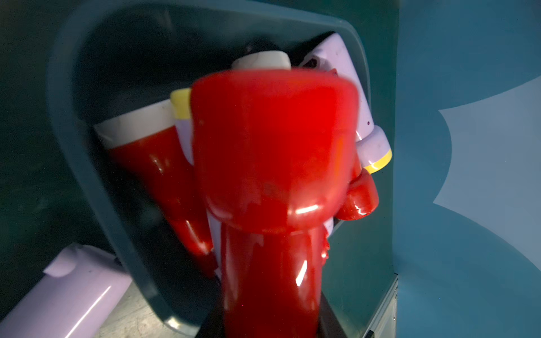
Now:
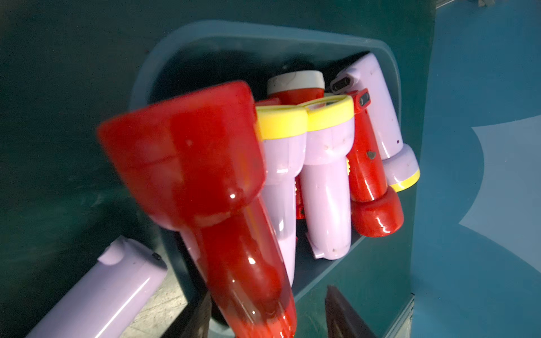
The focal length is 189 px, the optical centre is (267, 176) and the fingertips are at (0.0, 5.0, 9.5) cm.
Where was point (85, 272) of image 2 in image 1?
[31, 287]
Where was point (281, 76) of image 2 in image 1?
[243, 58]
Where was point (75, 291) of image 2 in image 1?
[18, 311]
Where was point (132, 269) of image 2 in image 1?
[88, 278]
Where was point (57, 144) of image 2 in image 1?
out of view
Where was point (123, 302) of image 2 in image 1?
[79, 316]
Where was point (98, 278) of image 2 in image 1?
[46, 293]
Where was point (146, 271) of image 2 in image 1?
[106, 279]
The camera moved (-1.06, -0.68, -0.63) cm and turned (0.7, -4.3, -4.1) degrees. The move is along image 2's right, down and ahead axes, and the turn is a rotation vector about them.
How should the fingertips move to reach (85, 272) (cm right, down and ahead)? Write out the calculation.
In image 1: (31, 287)
Lens distortion: small
Without the rotation = (31, 287) rotated by (-0.7, 4.3, 4.1) degrees = (56, 265)
Disparity in x = 56 - 85 = -29 px
Pixels from centre = 56 - 267 = -211 px
Depth = (focal length * move right - pixels from centre * move ahead) / disparity = (189 * (-1.06) - (-211) * (-0.63)) / (-29) = (-200.34 - 132.93) / (-29) = -333.27 / (-29) = 11.5 cm
Right of the camera ≈ -11.1 cm
Down from the camera ≈ 5.5 cm
From the fingertips = (right, down, depth) - fingertips = (-11.1, 5.5, 11.5) - (0.0, 5.0, 9.5) = (-11.1, 0.5, 2.0) cm
Between the fingers? no
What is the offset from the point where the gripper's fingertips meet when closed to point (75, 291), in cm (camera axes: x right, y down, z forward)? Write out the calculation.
In image 1: (18, 311)
Lens distortion: small
Without the rotation = (18, 311) rotated by (-0.7, 4.3, 4.1) degrees = (44, 286)
Disparity in x = 44 - 75 = -31 px
Pixels from centre = 44 - 267 = -223 px
Depth = (focal length * move right - pixels from centre * move ahead) / disparity = (189 * (-1.06) - (-223) * (-0.63)) / (-31) = (-200.34 - 140.49) / (-31) = -340.83 / (-31) = 11.0 cm
Right of the camera ≈ -11.3 cm
Down from the camera ≈ 6.3 cm
From the fingertips = (right, down, depth) - fingertips = (-11.3, 6.3, 11.0) - (0.0, 5.0, 9.5) = (-11.3, 1.3, 1.5) cm
Between the fingers? no
